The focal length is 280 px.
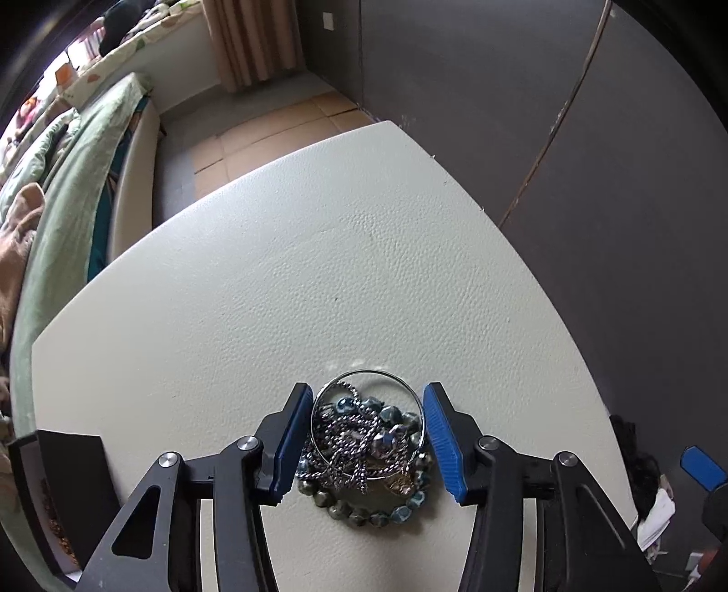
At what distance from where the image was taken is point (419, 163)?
0.166m

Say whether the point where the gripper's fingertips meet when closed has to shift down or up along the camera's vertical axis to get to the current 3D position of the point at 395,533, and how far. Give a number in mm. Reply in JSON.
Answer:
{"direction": "down", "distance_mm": 66}

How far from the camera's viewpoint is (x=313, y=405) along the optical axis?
117mm

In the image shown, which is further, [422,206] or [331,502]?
[422,206]

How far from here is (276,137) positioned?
0.833 m

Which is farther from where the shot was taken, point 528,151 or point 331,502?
point 528,151

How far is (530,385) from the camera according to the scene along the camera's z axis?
4.70 inches

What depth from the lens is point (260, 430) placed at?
0.083m

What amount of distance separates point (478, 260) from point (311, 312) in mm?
93

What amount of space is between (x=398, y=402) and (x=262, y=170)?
0.176m

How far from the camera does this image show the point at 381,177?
16.3 centimetres

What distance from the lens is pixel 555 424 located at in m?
0.111

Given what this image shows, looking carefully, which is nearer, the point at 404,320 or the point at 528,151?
the point at 404,320

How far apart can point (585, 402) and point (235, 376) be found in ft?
0.613

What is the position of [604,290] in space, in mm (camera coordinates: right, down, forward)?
(438, -47, 372)

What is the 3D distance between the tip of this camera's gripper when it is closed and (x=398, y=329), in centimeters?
3.3

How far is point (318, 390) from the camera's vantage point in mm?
125

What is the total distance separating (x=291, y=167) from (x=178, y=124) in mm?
1517

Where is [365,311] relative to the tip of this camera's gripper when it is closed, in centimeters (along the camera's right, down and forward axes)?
(0.0, -3.7, 0.6)

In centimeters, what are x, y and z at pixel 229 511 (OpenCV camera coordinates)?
(-3.2, 4.5, 4.7)

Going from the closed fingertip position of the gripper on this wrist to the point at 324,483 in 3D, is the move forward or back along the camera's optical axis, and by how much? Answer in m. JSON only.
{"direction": "back", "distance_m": 0.026}

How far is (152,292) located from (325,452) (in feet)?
0.487

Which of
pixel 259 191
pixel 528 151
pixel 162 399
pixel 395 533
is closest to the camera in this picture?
pixel 395 533

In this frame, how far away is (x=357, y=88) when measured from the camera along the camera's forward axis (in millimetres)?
803

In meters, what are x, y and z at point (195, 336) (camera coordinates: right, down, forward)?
(-0.094, 0.011, 0.135)

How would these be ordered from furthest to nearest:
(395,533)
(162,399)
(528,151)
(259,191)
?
(528,151) > (259,191) > (162,399) > (395,533)

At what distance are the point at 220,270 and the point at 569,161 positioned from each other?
1.698ft
